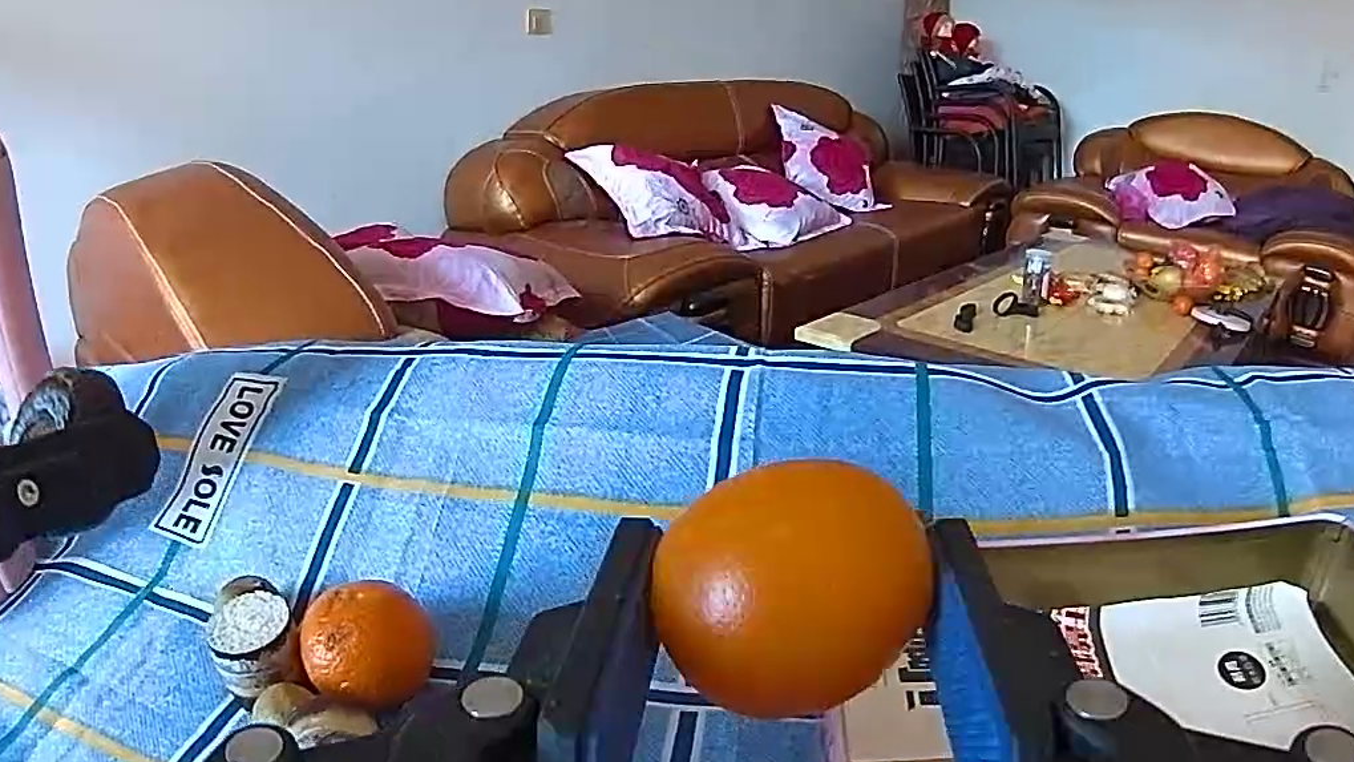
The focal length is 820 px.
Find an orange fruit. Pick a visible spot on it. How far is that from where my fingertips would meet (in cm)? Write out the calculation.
Where the fingertips would meet: pixel (792, 554), depth ~ 12.9 cm
Orange fruit: pixel (793, 580), depth ~ 10.1 cm
Ahead = object depth - fingertip depth = 10.1 - 12.9 = -2.8 cm
Right of the fingertips ~ 0.0 cm
Down from the fingertips ~ -0.4 cm
Total distance = sqrt(ahead**2 + right**2 + down**2) = sqrt((-2.8)**2 + 0.0**2 + (-0.4)**2) = 2.8 cm
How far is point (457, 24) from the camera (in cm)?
229.9
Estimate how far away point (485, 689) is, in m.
0.079
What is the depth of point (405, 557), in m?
0.281
